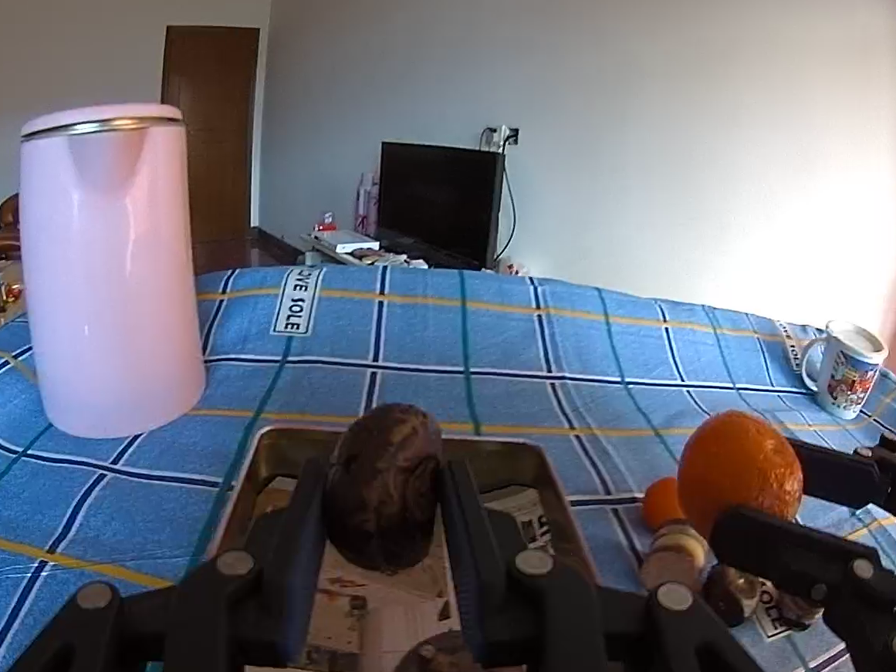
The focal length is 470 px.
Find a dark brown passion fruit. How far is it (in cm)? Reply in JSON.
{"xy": [387, 491], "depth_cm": 10.2}
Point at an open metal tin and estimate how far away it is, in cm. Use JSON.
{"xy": [542, 467], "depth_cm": 22.6}
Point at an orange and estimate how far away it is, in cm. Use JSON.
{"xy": [742, 475], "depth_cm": 10.3}
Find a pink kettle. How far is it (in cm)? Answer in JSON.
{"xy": [109, 267], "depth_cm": 25.0}
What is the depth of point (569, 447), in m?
0.313
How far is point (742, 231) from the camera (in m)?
1.007
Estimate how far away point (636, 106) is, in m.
1.187
